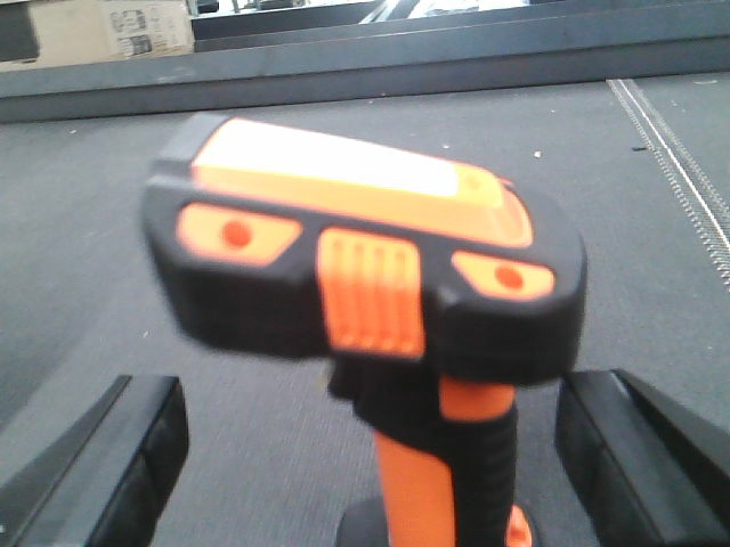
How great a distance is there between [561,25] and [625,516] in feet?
2.26

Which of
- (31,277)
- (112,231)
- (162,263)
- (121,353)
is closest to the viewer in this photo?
(162,263)

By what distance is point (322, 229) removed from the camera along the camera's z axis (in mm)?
122

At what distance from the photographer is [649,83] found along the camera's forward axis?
66.2cm

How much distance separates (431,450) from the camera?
149mm

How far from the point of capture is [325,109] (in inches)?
28.40

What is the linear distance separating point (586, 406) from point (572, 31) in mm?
673

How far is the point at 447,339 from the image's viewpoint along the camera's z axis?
0.12 meters

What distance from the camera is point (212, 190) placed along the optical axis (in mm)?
123

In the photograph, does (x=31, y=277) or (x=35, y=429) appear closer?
(x=35, y=429)

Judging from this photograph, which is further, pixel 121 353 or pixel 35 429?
pixel 121 353

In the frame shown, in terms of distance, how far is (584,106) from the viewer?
0.63m

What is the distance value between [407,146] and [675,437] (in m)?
0.53

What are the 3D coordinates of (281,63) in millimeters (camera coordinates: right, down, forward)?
(-108, -249, 740)

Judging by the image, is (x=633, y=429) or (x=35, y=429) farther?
(x=35, y=429)

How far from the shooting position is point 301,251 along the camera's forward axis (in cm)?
11.8

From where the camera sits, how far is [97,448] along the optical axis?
0.281 ft

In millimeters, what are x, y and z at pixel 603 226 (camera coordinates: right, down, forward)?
(177, -20, 420)

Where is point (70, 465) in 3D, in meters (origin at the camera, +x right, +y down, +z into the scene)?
(-0.042, 0.031, 0.082)

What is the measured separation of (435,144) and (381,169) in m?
0.46

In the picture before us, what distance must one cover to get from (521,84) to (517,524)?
0.60 m

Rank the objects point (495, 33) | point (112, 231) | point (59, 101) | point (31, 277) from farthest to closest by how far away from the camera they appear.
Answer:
point (59, 101)
point (495, 33)
point (112, 231)
point (31, 277)

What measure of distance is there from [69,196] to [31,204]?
3.6 cm
